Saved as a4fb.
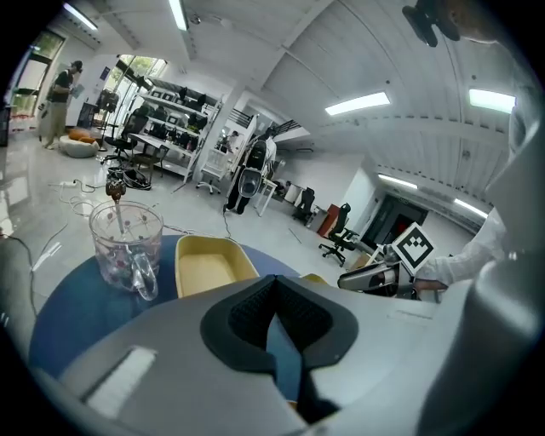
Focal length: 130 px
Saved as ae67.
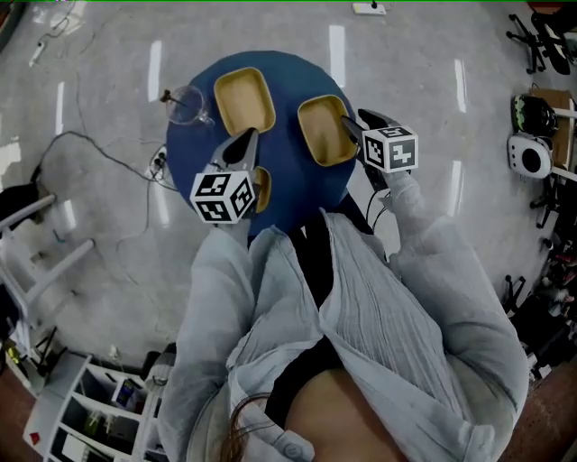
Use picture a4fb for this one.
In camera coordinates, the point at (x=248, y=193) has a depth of 1.9 meters.
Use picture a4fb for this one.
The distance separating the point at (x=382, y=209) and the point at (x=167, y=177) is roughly 7.2 meters.
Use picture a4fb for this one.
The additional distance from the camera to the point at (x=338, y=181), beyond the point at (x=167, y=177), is 1.7 meters.
